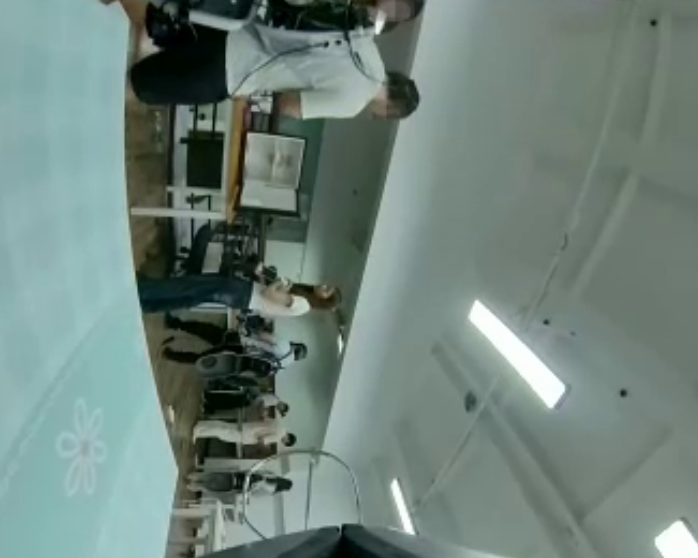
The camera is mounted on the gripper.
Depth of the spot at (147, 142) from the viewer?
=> 93.0 inches.
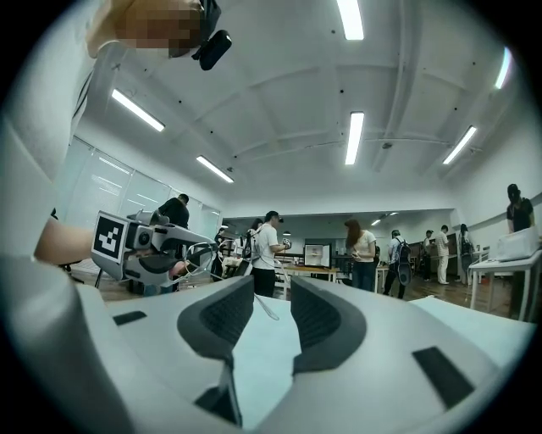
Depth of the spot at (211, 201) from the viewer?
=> 180.3 inches.
